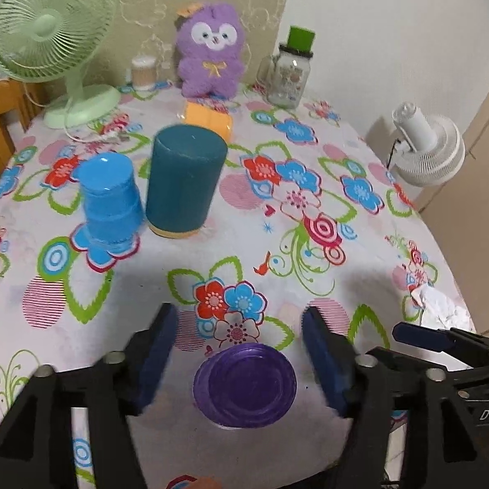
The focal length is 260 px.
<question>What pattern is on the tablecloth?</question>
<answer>Colourful flowers, leaves and circles</answer>
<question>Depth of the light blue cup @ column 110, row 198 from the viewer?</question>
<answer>Depth: 7.9 inches.</answer>
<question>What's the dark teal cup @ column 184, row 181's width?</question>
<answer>I'd estimate 2.4 inches.</answer>
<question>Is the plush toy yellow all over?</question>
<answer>No, it's mostly purple.</answer>
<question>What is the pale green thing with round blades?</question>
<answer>It is an electric fan.</answer>
